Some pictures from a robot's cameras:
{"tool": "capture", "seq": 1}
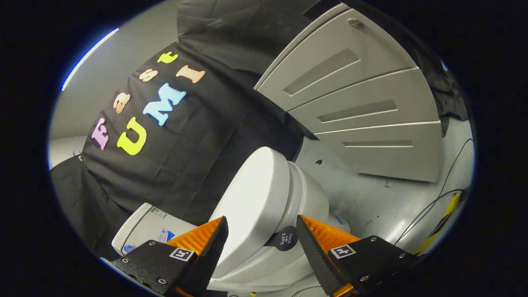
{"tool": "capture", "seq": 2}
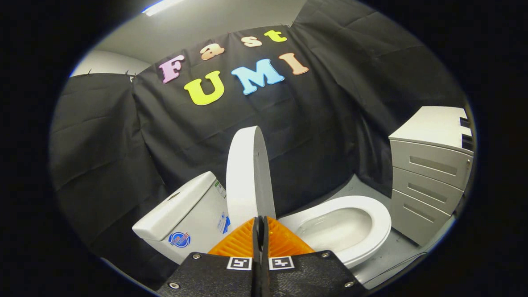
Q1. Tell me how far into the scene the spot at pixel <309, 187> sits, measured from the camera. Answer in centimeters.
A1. 107 cm

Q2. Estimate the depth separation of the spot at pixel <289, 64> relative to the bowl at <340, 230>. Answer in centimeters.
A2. 72 cm

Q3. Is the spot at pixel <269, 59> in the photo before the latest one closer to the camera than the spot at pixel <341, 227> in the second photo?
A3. no

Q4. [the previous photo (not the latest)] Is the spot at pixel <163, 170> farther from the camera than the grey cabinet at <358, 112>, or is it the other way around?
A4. the spot at pixel <163, 170>

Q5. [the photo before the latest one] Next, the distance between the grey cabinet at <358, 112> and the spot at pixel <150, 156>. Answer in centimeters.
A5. 129 cm

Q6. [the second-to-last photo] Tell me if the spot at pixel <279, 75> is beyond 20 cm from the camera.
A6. yes

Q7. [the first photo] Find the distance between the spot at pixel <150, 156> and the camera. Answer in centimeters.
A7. 91 cm

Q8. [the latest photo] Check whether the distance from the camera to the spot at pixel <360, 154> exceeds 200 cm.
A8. no

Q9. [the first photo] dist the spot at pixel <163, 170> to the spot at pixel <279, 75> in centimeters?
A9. 110 cm

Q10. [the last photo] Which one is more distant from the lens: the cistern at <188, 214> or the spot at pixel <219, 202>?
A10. the spot at pixel <219, 202>

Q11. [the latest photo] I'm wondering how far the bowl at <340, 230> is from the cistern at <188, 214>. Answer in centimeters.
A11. 46 cm

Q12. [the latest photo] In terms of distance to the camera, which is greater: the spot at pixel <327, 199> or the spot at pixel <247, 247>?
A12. the spot at pixel <327, 199>

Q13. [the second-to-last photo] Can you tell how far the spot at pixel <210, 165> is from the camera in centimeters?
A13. 101 cm

